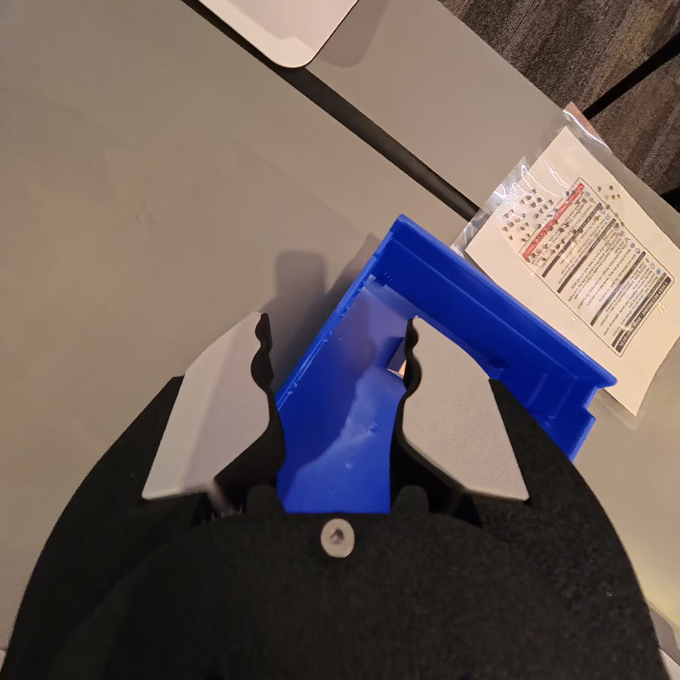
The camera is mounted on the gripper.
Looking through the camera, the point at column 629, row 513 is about 35.1cm away.
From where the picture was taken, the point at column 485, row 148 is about 31.7cm away.
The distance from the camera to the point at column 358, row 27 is 29.6cm.
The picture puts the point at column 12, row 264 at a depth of 25.0cm.
